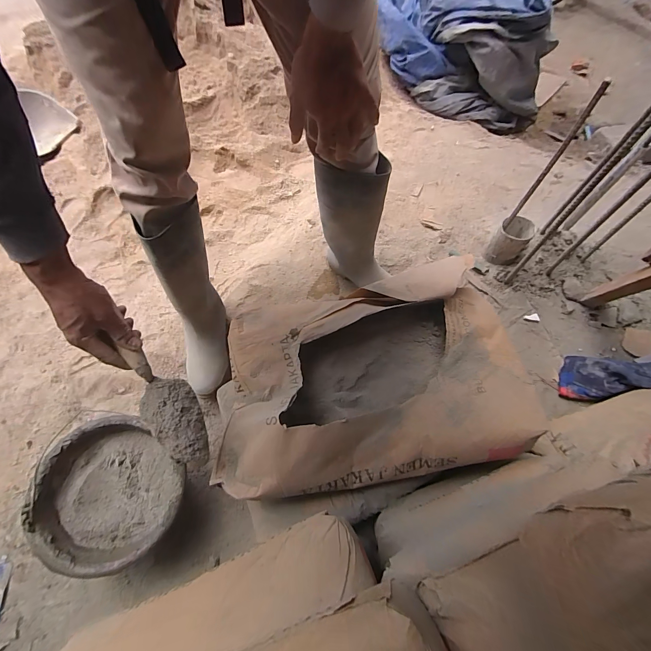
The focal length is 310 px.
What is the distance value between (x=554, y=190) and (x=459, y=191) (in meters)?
0.359

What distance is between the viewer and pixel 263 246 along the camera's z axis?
40.70 inches

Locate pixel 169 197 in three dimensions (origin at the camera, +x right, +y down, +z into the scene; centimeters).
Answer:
(-26.1, -21.3, 52.3)

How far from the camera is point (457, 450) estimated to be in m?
0.553

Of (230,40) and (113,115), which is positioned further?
(230,40)

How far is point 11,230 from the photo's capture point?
0.339m

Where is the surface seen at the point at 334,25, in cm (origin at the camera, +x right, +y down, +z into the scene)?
(1.0, -35.0, 36.6)

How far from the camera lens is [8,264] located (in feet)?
3.318

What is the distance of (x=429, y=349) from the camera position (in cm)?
67.5

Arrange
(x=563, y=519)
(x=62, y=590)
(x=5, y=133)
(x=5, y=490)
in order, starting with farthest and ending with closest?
(x=5, y=490) > (x=62, y=590) > (x=5, y=133) > (x=563, y=519)

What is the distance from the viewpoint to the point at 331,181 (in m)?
0.632

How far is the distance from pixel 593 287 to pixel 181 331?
3.959 ft

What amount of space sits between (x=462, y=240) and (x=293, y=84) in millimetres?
761

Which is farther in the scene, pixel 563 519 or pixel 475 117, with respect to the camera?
pixel 475 117

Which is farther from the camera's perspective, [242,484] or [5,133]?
[242,484]

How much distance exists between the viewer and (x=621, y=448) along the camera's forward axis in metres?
0.626

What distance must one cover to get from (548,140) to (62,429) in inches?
89.41

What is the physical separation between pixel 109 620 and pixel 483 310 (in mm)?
794

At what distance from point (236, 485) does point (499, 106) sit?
1.772 m

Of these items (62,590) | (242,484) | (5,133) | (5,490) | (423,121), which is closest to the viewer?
(5,133)

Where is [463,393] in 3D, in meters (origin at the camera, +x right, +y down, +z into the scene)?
(0.255, 0.126, 0.578)

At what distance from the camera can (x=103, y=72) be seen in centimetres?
38.6

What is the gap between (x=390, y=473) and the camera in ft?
1.852
